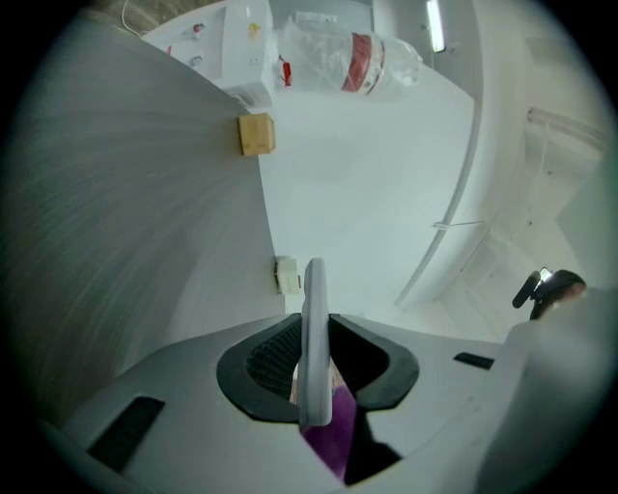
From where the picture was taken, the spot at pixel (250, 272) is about 39.5 centimeters away.
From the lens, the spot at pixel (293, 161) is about 59.8 centimeters away.
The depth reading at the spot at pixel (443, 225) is 97.3 centimeters.
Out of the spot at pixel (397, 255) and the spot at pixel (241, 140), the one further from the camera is the spot at pixel (397, 255).
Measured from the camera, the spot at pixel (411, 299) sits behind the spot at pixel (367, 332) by 156.8 centimeters.
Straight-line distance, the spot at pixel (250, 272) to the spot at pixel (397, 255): 113.2 centimeters.
